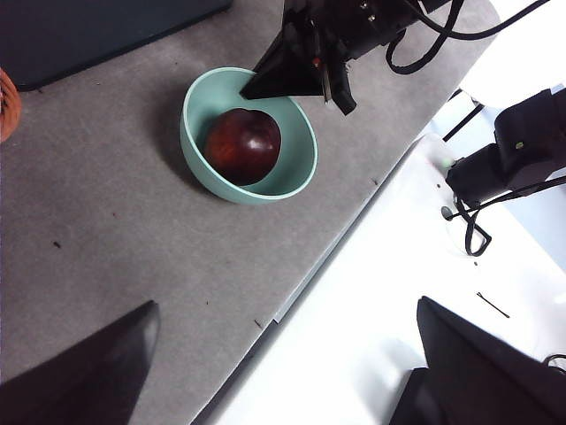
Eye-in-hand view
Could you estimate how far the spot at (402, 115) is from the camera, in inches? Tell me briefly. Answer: The spot at (402, 115) lies at roughly 20.9 in from the camera.
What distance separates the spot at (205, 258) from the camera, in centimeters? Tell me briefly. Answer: Relative to the camera, the spot at (205, 258) sits at a depth of 32.6 cm.
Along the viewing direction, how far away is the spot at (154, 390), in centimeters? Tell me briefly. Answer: The camera is separated from the spot at (154, 390) by 27.5 cm.
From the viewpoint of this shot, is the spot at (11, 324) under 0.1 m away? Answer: no
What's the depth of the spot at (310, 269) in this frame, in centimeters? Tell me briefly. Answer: The spot at (310, 269) has a depth from the camera of 37.2 cm.
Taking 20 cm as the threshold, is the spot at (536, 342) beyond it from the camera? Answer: yes
